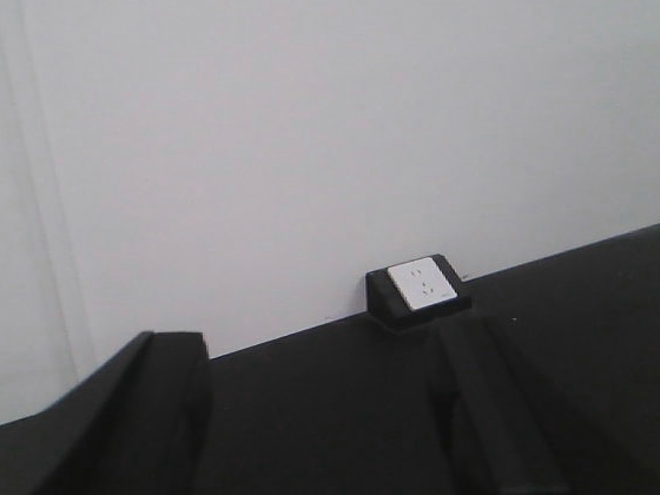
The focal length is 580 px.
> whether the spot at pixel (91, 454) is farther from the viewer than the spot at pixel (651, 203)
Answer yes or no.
no
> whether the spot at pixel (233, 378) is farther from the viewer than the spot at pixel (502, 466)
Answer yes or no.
yes
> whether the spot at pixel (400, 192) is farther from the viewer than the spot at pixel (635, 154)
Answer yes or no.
no
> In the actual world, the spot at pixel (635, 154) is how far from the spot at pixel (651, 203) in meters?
0.128
